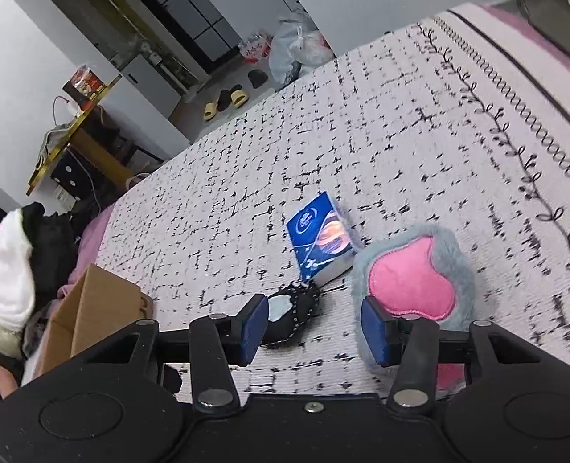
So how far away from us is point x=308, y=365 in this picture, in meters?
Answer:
The range from the camera to point x=308, y=365 is 0.235 meters.
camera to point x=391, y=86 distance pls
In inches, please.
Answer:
The estimated depth of point x=391, y=86 from the camera is 14.4 inches.
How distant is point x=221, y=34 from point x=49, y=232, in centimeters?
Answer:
The distance separating point x=49, y=232 and point x=221, y=34 is roughly 279.2 centimeters.
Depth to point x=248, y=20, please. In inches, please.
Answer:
The range from the camera to point x=248, y=20 is 89.0 inches.
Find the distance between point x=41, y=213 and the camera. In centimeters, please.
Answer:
From the lens, point x=41, y=213 is about 79.1 centimeters away.
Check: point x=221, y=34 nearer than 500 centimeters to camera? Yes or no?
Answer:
yes
